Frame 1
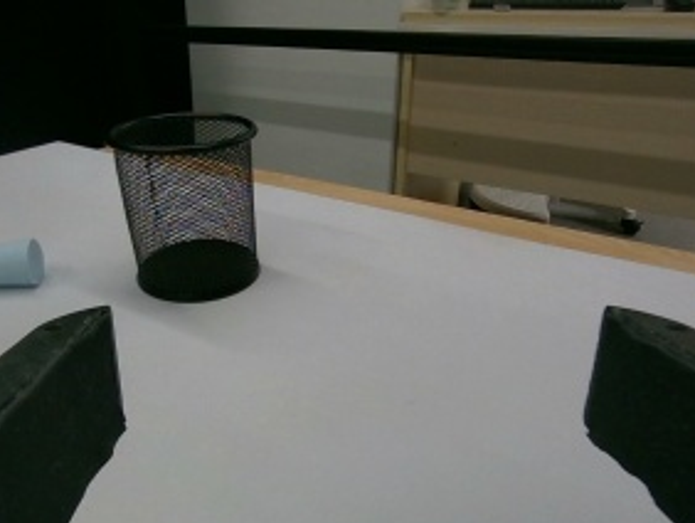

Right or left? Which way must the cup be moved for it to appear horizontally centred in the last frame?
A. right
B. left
A

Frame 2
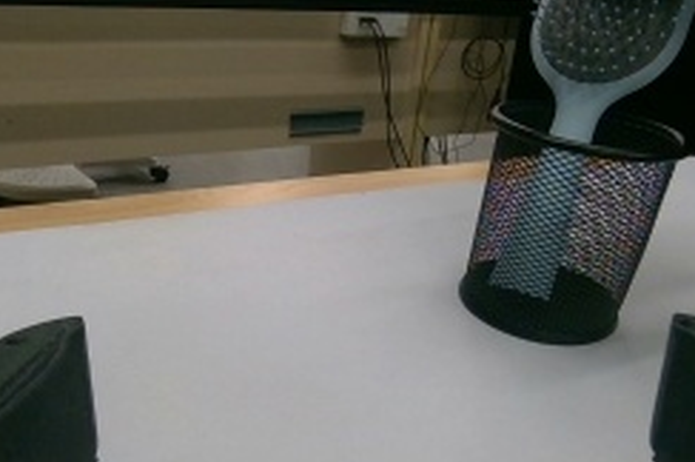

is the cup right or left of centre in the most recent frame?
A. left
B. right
B

